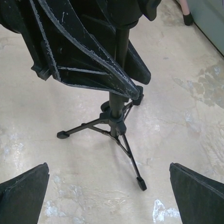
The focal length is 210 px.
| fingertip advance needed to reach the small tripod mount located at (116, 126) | 0.12 meters. |
